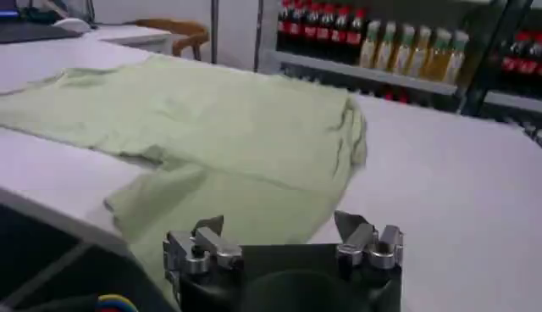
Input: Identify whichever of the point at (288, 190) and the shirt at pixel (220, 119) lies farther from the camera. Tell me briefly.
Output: The shirt at pixel (220, 119), by depth.
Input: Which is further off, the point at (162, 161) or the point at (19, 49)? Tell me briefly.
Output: The point at (19, 49).
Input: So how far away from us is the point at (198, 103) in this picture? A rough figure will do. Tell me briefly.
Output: Roughly 52 centimetres from the viewpoint.
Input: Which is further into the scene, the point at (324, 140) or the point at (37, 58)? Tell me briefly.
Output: the point at (37, 58)
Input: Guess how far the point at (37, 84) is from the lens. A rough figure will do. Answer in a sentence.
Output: It's about 50 centimetres away.
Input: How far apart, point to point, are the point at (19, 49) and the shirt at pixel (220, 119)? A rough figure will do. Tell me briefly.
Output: About 64 centimetres apart.
